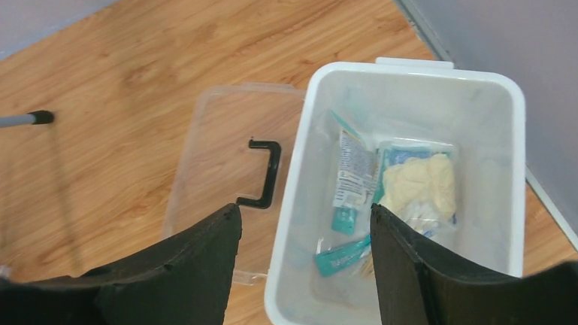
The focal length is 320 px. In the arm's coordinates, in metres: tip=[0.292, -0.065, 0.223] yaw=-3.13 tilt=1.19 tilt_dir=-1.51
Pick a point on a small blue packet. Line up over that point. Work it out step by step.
Small blue packet: at (337, 259)
Spot straight below the gripper: (339, 247)
Gap right in the picture ~ -0.003 m
Gap up in the picture ~ -0.013 m
Picture right, in the arm's axes = (cos(yaw), sin(yaw)) = (cos(-3.13), sin(-3.13)) = (-1.000, -0.012)
Picture up, in the arm's axes = (-sin(yaw), cos(yaw)) = (0.012, -1.000)
Move = gap right * picture right + gap up * picture up = -0.003 * (-1.000, -0.012) + (-0.013) * (0.012, -1.000) = (0.003, 0.013) m
Goal = tip + move = (0.292, -0.065) + (0.003, 0.013) = (0.295, -0.052) m
Length of the move = sqrt(0.003**2 + 0.013**2) = 0.013 m
Lined up already (within 0.02 m)? 0.013 < 0.02, so yes
